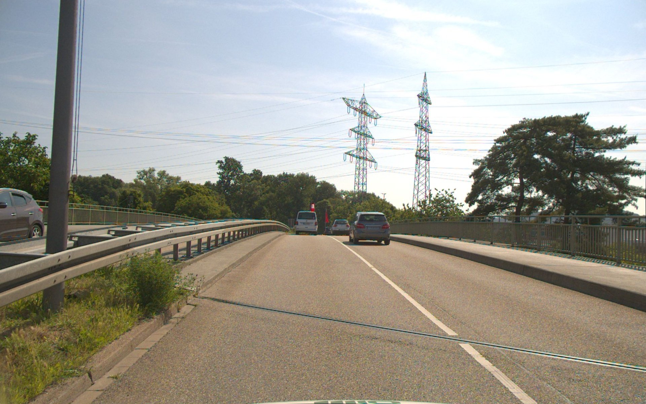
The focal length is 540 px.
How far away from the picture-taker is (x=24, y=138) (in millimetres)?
32470

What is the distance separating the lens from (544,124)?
36822 mm

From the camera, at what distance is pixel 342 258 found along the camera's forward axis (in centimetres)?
1641

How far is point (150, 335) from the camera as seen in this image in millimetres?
5918

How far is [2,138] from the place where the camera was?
109 ft

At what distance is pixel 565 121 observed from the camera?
3471cm

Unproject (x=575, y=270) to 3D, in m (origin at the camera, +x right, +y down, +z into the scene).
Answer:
(5.31, 1.47, 11.66)

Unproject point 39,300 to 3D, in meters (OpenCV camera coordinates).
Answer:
(-2.92, 0.98, 5.49)

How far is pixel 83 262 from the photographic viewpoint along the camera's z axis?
5.78m

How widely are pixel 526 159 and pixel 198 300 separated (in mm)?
29385

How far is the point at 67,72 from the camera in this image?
5692 mm

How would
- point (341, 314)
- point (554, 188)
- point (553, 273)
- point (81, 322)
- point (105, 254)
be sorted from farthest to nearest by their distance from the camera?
point (554, 188) → point (553, 273) → point (341, 314) → point (105, 254) → point (81, 322)

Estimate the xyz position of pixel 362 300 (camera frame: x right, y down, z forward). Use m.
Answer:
(0.54, 1.54, 8.66)

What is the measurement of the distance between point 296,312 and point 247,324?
889 mm

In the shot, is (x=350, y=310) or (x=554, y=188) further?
(x=554, y=188)

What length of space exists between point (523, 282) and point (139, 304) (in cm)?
804

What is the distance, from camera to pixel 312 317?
7182 mm

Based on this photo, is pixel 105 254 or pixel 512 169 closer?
pixel 105 254

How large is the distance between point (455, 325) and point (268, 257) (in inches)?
385

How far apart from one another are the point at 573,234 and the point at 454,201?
5288 centimetres

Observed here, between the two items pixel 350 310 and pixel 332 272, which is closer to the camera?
pixel 350 310

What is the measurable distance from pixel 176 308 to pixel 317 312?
6.17ft

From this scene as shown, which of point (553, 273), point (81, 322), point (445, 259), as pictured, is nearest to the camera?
point (81, 322)
